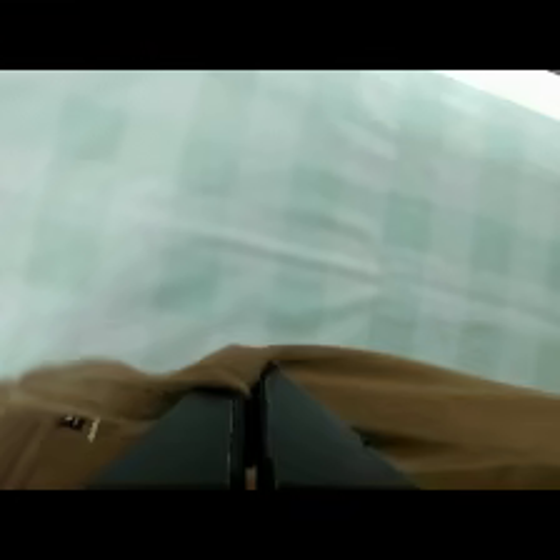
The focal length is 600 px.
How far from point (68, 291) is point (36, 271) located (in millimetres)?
23

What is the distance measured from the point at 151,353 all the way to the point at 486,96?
1.161 ft

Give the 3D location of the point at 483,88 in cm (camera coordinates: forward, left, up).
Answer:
(50.5, -18.8, 17.0)

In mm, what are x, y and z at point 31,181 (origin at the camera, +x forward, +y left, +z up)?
(377, 144, 68)

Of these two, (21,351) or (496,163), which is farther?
(496,163)

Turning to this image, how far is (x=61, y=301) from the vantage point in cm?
37.6

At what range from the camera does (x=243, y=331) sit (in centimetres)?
41.2

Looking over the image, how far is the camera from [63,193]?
38.3 centimetres

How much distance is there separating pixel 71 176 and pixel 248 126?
0.428ft

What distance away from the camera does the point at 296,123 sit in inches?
17.57

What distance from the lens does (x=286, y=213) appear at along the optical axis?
43.4cm

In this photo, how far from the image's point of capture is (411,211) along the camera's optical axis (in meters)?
0.469

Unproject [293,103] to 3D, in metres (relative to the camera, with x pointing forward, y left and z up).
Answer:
(0.448, -0.024, 0.139)

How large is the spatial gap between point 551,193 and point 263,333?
290 millimetres

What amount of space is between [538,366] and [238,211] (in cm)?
27.9

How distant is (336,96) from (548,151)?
0.205 metres

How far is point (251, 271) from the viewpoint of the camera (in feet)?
1.377

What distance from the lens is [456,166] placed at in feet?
1.604

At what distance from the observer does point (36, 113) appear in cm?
38.2
